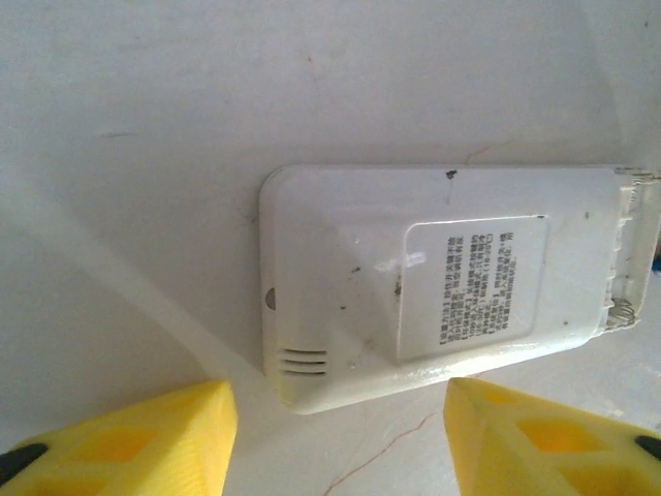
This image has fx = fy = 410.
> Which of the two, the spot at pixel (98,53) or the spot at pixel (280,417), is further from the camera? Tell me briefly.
The spot at pixel (280,417) is more distant.
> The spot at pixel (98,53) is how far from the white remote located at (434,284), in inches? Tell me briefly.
3.0 inches or so.
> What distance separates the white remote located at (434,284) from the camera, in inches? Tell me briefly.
About 3.4 inches.
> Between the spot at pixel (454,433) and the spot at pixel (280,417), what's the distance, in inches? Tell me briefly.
~1.6 inches
